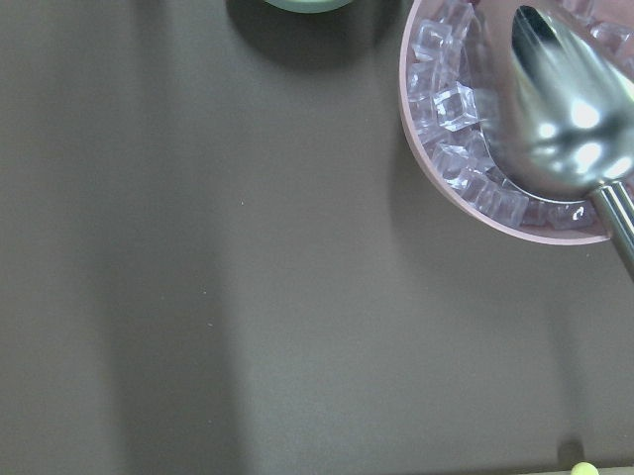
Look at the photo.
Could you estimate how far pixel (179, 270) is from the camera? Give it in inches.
Approximately 14.1 in.
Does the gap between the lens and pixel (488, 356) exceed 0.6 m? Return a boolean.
false
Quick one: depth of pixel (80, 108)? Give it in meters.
0.353 m or so.
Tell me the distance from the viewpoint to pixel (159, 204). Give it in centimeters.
Around 35.6 cm.
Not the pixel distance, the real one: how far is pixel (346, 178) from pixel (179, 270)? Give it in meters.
Close to 0.149 m.
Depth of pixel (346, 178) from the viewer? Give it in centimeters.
About 36.2 cm.
